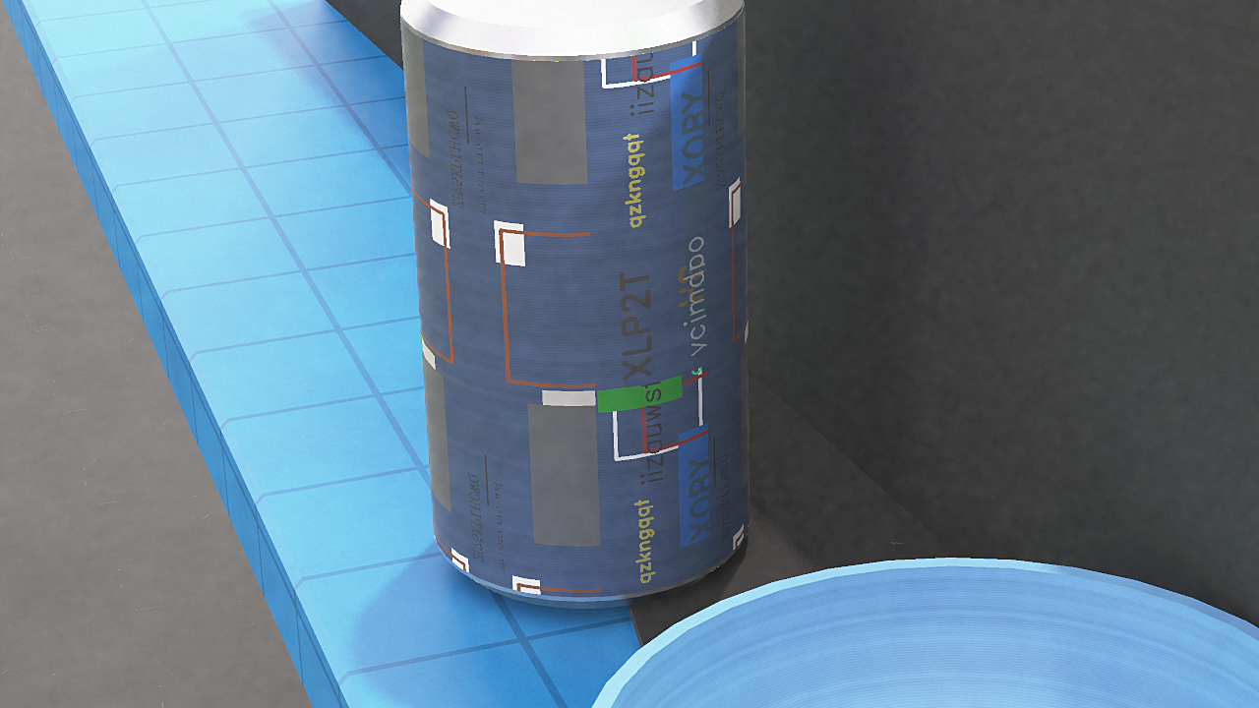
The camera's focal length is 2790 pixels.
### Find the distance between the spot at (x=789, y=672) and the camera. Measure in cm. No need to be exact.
Roughly 49 centimeters.

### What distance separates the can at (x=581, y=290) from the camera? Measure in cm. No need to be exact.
Roughly 52 centimeters.

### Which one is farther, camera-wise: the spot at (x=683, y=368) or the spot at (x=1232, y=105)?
The spot at (x=683, y=368).

